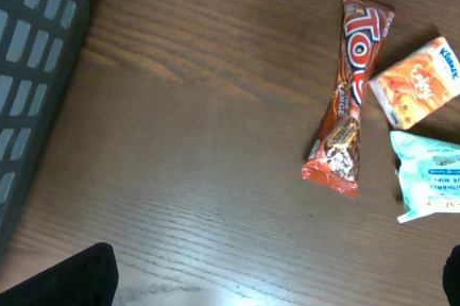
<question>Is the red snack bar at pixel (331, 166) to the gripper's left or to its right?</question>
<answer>Right.</answer>
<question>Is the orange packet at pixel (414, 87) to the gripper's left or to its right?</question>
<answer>Right.</answer>
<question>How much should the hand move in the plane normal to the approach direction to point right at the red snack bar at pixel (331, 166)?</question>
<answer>Right by 46 mm, down by 79 mm.</answer>
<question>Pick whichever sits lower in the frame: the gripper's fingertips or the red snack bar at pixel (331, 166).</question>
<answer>The gripper's fingertips.</answer>
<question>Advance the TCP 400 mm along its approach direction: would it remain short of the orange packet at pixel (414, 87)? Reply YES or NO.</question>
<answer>NO.</answer>
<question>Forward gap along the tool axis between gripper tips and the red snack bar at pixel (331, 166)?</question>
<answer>190 mm.</answer>
